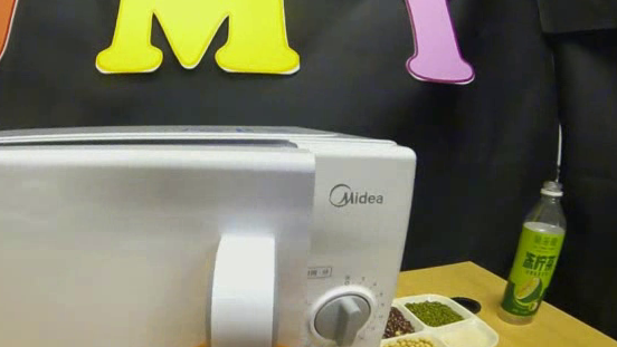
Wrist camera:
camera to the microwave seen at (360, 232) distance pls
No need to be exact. 18 cm
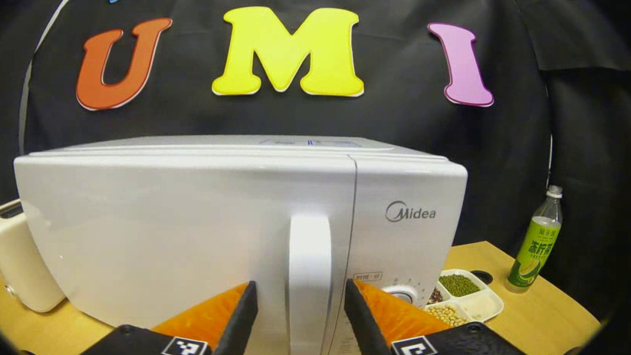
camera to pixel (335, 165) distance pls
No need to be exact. 12 cm
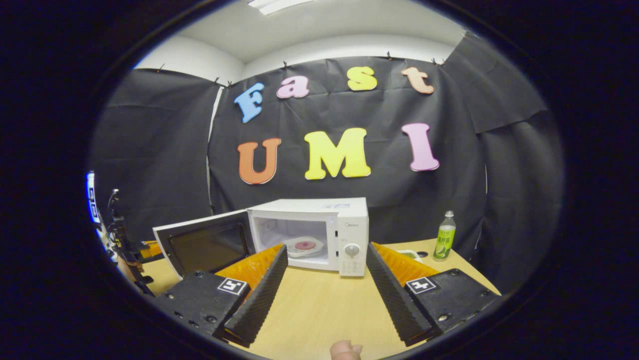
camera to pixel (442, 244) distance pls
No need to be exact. 39 cm
